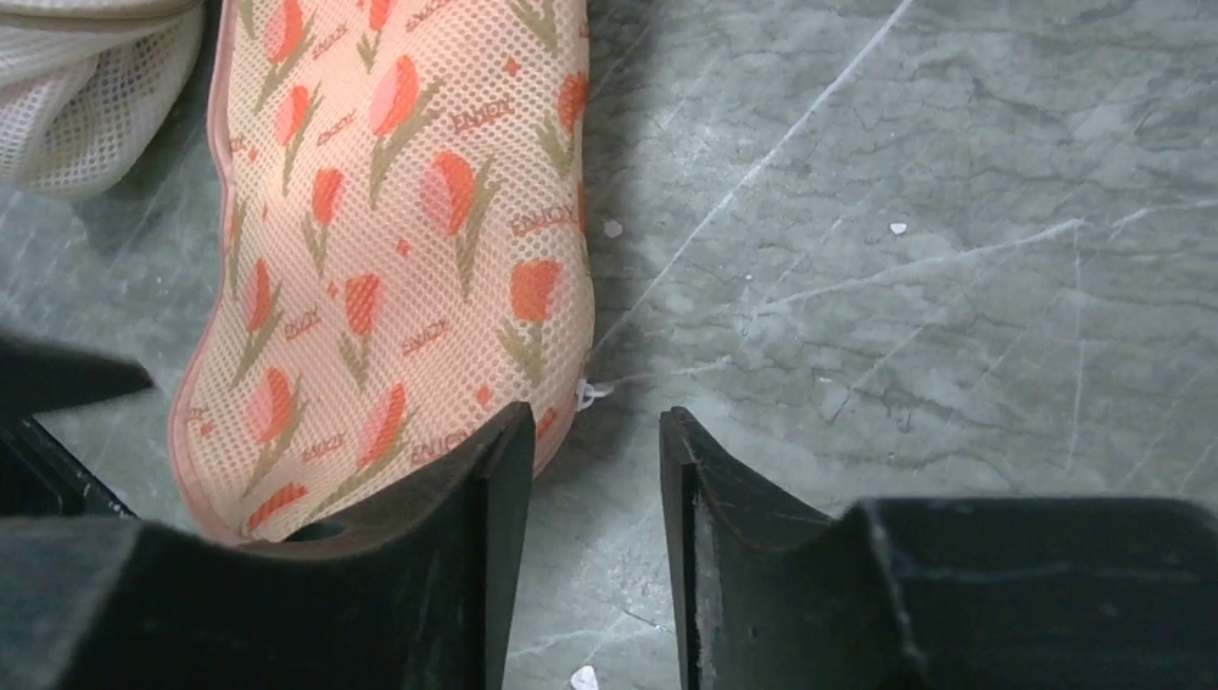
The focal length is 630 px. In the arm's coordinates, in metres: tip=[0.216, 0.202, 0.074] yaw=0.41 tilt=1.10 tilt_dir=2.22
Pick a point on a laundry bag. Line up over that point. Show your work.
Laundry bag: at (95, 53)
Going straight down, the gripper lands at: (690, 430)
Gap right in the picture ~ -0.268 m
Gap up in the picture ~ 0.176 m
Picture right, in the arm's axes = (cos(yaw), sin(yaw)) = (cos(0.41), sin(0.41)) = (0.917, 0.399)
Picture up, in the arm's axes = (-sin(yaw), cos(yaw)) = (-0.399, 0.917)
Move = gap right * picture right + gap up * picture up = -0.268 * (0.917, 0.399) + 0.176 * (-0.399, 0.917) = (-0.316, 0.054) m
Target = tip + move = (0.216, 0.202) + (-0.316, 0.054) = (-0.100, 0.256) m
Length of the move = sqrt((-0.316)**2 + 0.054**2) = 0.321 m
Lined up before the move (within 0.02 m)? 0.321 >= 0.02, so no
